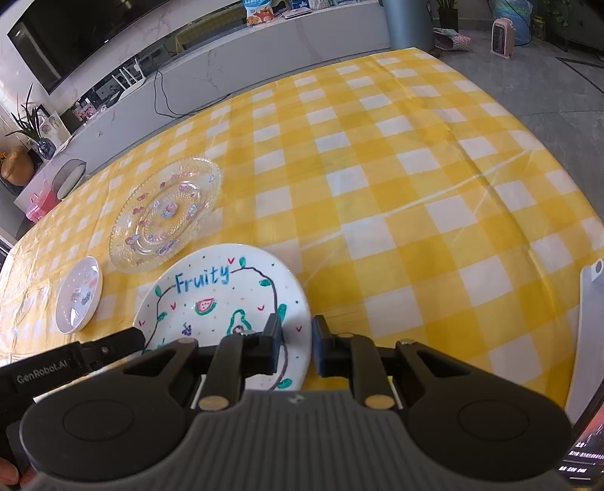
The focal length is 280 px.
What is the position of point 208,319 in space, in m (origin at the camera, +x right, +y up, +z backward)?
(-0.064, -0.046, -0.190)

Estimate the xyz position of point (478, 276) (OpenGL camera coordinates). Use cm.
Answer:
(11.5, -1.4, -15.3)

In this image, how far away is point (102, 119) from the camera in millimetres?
1303

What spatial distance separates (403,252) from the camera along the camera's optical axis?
7.05 inches

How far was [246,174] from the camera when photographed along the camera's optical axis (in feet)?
0.882

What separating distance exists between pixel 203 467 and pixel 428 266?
168 millimetres

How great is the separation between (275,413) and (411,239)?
0.159 m

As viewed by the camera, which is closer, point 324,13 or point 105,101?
point 324,13

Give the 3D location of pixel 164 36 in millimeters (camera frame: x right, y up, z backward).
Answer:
(-803, 1318, -1180)

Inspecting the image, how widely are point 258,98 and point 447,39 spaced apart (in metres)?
1.428

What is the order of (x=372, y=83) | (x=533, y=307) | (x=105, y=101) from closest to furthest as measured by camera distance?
(x=533, y=307), (x=372, y=83), (x=105, y=101)

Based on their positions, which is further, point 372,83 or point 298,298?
point 372,83

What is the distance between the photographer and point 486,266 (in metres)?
0.154

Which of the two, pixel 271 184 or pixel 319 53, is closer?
pixel 271 184

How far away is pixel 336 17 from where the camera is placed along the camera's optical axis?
1.073 metres

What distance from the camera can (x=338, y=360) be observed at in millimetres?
92

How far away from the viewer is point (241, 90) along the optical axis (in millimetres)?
1376

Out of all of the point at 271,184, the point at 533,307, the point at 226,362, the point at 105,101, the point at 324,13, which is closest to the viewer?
the point at 226,362

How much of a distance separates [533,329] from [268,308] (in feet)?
0.564

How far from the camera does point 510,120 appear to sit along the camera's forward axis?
209mm

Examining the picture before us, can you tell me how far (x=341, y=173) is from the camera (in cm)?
23.1

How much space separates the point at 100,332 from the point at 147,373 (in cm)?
22.1

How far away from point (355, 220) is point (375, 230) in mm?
17
